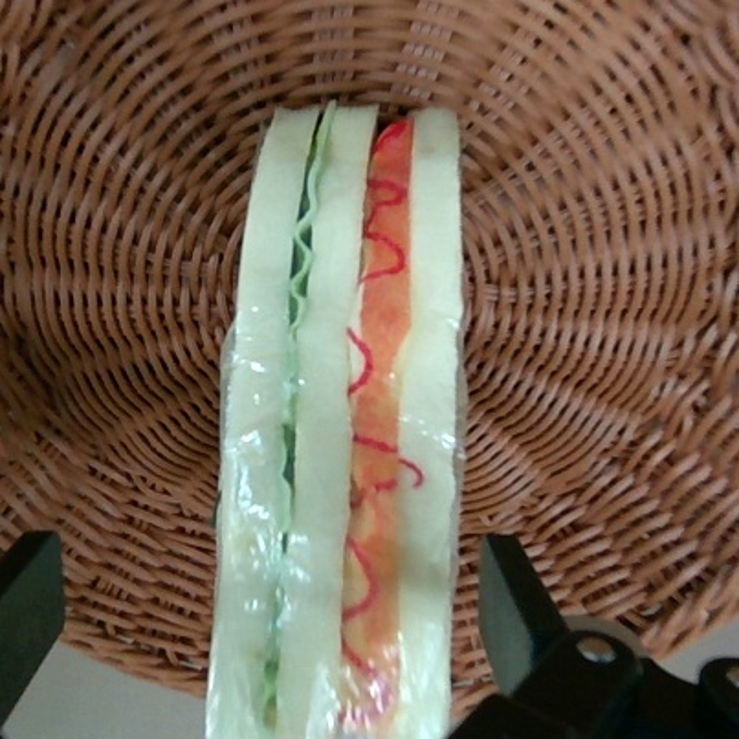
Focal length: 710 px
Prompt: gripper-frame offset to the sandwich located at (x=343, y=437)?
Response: right by 15 mm, up by 29 mm, back by 10 mm

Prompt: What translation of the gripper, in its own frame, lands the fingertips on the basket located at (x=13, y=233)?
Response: left by 83 mm, up by 68 mm, forward by 64 mm

